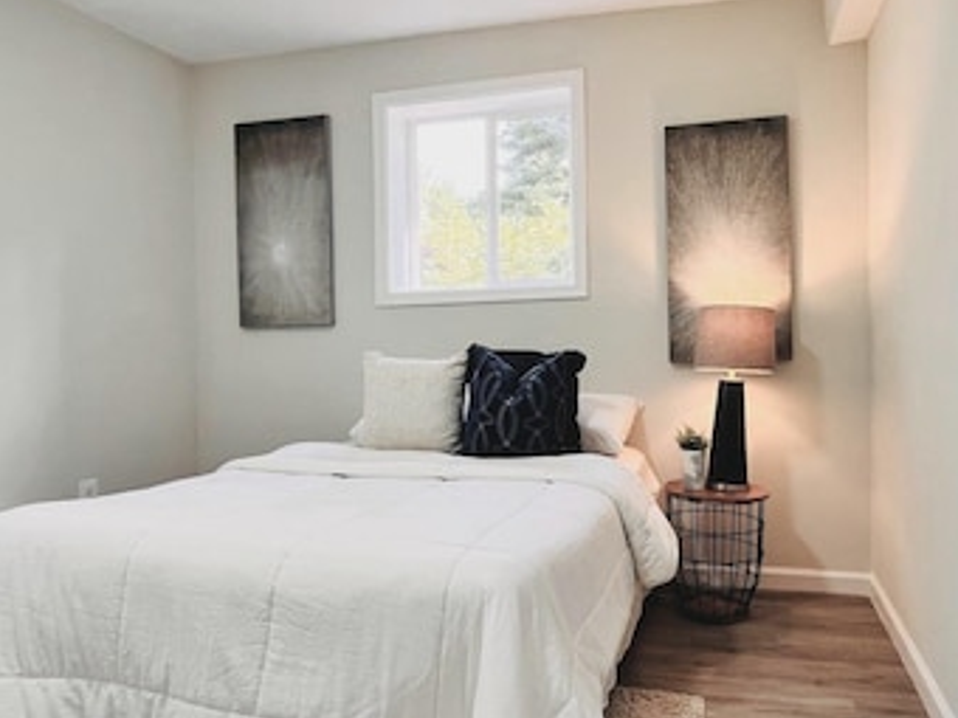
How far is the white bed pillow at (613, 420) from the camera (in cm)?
306.1
